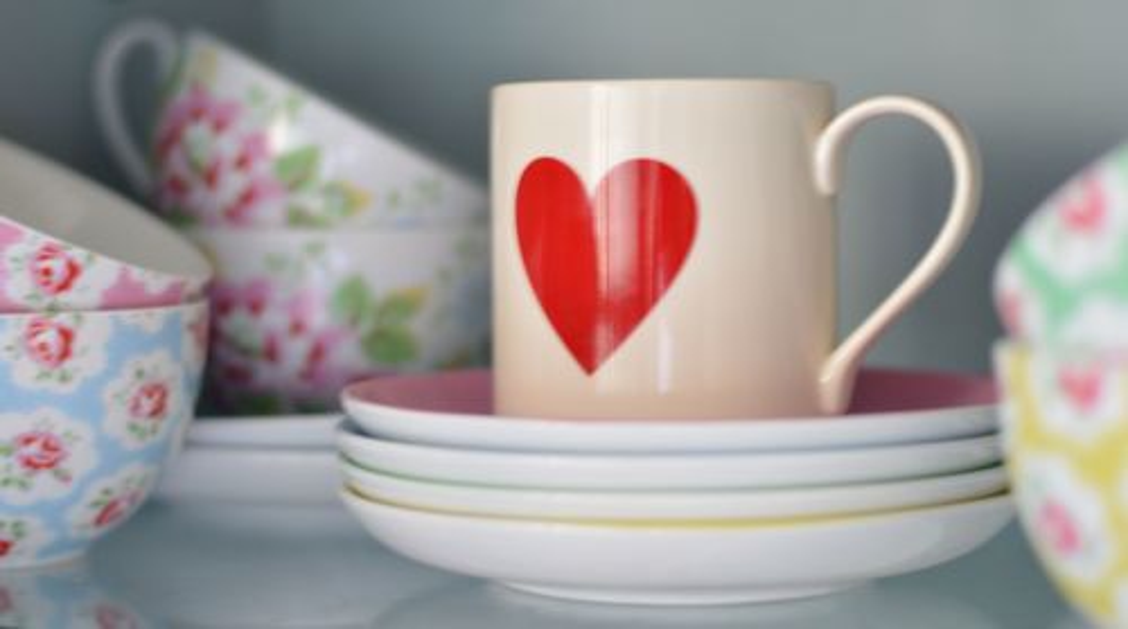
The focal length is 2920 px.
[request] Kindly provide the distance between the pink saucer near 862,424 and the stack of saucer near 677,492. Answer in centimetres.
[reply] About 4.6 centimetres.
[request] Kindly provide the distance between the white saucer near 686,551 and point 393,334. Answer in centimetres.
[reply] About 20.6 centimetres.
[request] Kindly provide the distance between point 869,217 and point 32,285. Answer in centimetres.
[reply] About 27.2 centimetres.
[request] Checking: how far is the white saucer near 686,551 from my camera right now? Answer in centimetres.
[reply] About 67.2 centimetres.
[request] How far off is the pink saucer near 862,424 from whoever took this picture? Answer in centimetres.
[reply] About 67.3 centimetres.
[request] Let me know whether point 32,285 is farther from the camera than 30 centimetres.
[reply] Yep.
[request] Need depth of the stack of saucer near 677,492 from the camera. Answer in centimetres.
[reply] About 67.0 centimetres.
